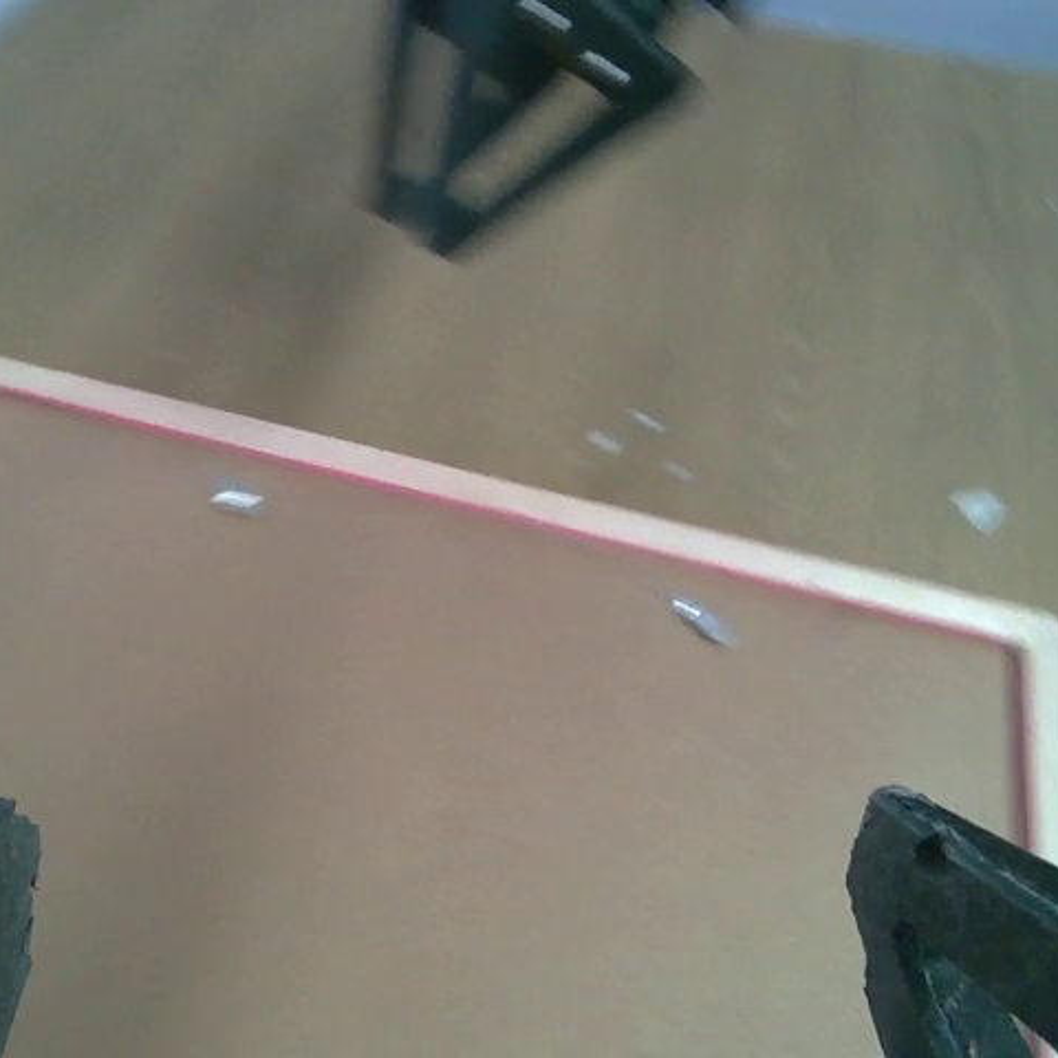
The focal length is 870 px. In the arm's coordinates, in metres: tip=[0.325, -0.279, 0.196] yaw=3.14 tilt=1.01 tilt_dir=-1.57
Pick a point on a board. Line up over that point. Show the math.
Board: at (395, 772)
Where the gripper would land: (450, 996)
Error right in the picture ≈ -0.017 m
Error up in the picture ≈ 0.066 m
Picture right, in the arm's axes = (cos(yaw), sin(yaw)) = (cos(3.14), sin(3.14)) = (-1.000, 0.002)
Picture up, in the arm's axes = (-sin(yaw), cos(yaw)) = (-0.002, -1.000)
Move = error right * picture right + error up * picture up = -0.017 * (-1.000, 0.002) + 0.066 * (-0.002, -1.000) = (0.017, -0.066) m
New position = tip + move = (0.325, -0.279) + (0.017, -0.066) = (0.342, -0.345) m
Length of the move = sqrt(0.017^2 + (-0.066)^2) = 0.068 m
Lined up before the move (within 0.02 m)? 0.068 >= 0.02, so no
